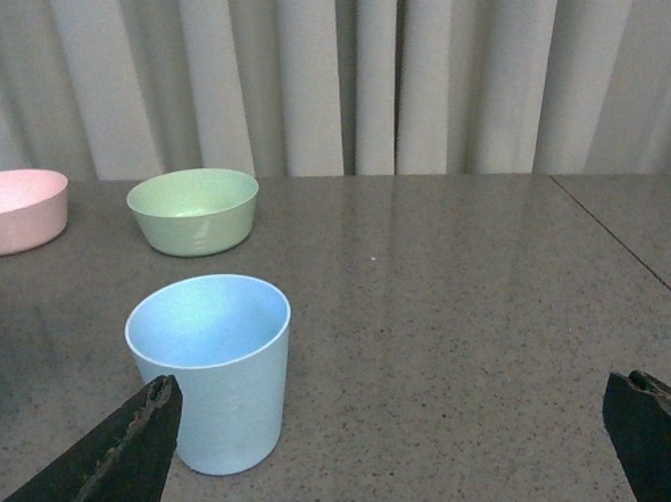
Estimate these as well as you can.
the green bowl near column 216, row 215 along-axis offset from the jaw tips (cm) = 33
the blue cup near column 212, row 330 separation from fingertips (cm) = 20
fingertip-to-green bowl lateral offset (cm; use signs: + is left) = 11
